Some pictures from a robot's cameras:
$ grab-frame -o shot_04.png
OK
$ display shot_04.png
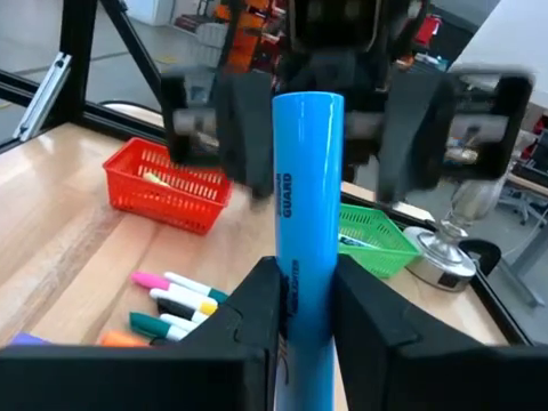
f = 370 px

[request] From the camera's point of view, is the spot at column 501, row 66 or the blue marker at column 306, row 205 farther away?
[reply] the spot at column 501, row 66
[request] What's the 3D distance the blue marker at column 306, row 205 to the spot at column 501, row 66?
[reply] approx. 47.5 centimetres
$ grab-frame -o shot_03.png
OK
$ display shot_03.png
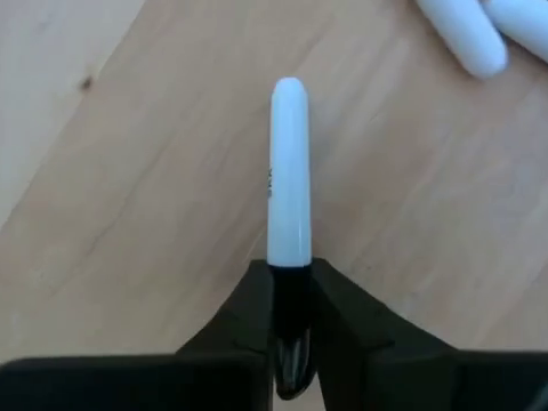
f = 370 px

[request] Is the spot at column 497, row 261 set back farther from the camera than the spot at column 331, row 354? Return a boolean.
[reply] true
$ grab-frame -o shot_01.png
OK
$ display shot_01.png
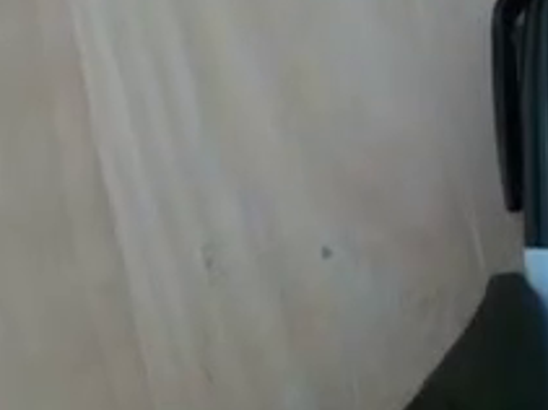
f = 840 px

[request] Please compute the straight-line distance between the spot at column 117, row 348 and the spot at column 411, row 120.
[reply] approx. 3.7 centimetres
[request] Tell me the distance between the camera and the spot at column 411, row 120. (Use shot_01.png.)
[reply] approx. 7.9 centimetres
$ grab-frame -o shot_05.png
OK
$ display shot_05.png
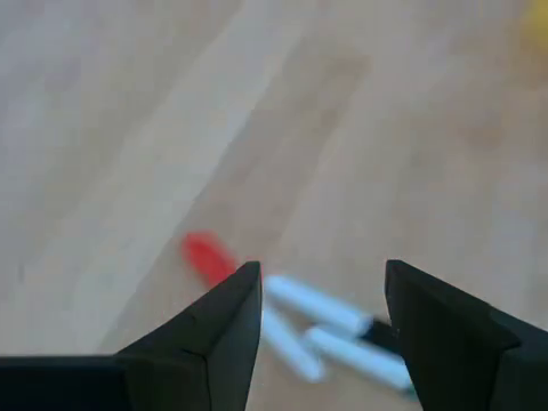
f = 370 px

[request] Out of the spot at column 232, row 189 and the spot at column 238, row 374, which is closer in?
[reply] the spot at column 238, row 374
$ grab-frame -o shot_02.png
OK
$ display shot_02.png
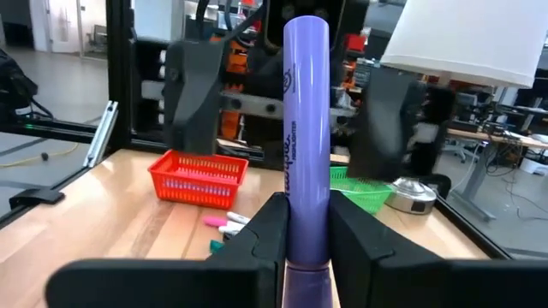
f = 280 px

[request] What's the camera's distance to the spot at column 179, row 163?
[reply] approx. 54.0 centimetres
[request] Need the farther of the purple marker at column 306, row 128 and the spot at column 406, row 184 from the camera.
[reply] the spot at column 406, row 184
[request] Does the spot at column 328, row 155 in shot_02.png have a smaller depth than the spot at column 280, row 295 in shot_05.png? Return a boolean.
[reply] true
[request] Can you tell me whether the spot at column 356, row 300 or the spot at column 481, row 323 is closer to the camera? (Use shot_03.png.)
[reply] the spot at column 356, row 300
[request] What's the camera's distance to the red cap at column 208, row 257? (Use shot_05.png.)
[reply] approx. 18.6 centimetres
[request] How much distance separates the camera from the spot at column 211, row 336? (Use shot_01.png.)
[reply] approx. 8.6 centimetres
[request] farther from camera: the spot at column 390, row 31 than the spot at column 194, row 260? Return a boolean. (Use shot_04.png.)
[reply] false
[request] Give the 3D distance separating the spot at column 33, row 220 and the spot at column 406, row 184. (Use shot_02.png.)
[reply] approx. 64.9 centimetres
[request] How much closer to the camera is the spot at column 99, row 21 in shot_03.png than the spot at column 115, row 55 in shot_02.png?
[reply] 46.5 centimetres
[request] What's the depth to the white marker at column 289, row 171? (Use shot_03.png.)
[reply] approx. 8.6 centimetres
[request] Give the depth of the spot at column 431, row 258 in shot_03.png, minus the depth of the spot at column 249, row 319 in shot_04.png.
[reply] 2.9 centimetres
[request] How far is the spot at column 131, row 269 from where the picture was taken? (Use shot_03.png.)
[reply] approx. 9.4 centimetres
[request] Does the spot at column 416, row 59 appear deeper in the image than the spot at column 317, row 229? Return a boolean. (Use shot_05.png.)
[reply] true
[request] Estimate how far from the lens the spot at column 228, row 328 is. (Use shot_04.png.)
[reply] approx. 6.3 centimetres
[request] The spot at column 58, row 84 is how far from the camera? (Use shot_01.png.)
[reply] approx. 8.9 centimetres
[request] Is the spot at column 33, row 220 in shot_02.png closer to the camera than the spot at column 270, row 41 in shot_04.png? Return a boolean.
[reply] true
